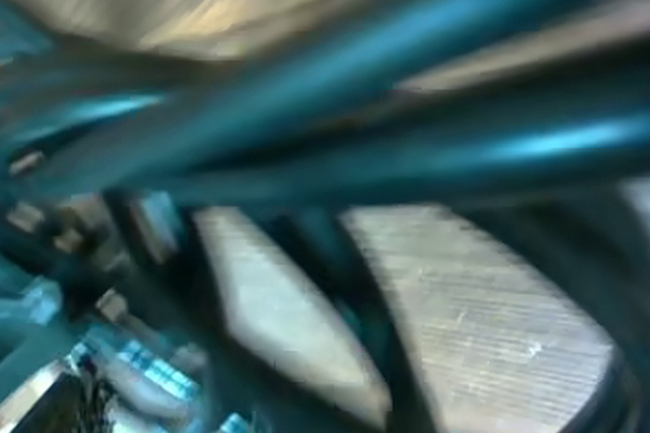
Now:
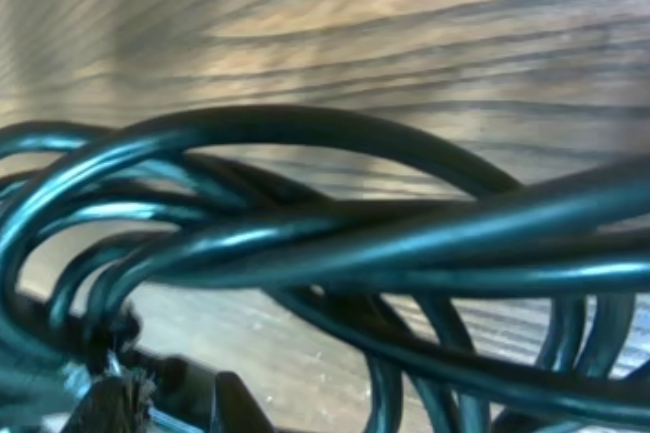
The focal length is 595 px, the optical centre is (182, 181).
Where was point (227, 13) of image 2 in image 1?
out of view
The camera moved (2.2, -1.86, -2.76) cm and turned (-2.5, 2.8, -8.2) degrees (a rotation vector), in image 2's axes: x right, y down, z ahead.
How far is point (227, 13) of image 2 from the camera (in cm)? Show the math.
Match in image 1: out of view, so can't triangulate
Depth ≈ 18.6 cm
